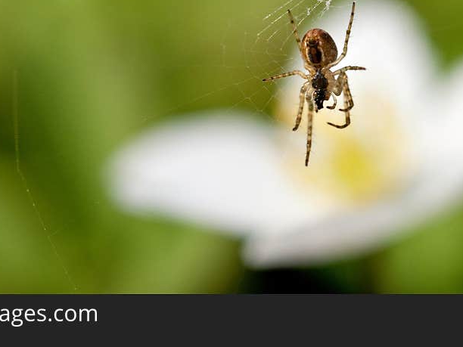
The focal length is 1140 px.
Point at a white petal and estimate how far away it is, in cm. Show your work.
Position in the image: (210, 175)
Edge pixels: (113, 158), (321, 206)
Span in pixels = sqrt((321 - 113)**2 + (206 - 158)**2) = 213 px
True span ~ 1.5 cm
Distance from the camera = focal length * true span / span in pixels = 1140 * 1.5 / 213 = 8.0 cm
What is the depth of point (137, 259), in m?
0.08
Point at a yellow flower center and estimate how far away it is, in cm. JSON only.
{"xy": [348, 150], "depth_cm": 8.2}
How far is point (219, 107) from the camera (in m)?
0.09
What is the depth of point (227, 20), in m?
0.10
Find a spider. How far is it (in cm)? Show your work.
Position in the image: (321, 76)
Edge pixels: (306, 165), (352, 2)
Span in pixels = sqrt((352 - 306)**2 + (165 - 2)**2) = 169 px
True span ~ 1.2 cm
Distance from the camera = focal length * true span / span in pixels = 1140 * 1.2 / 169 = 8.1 cm
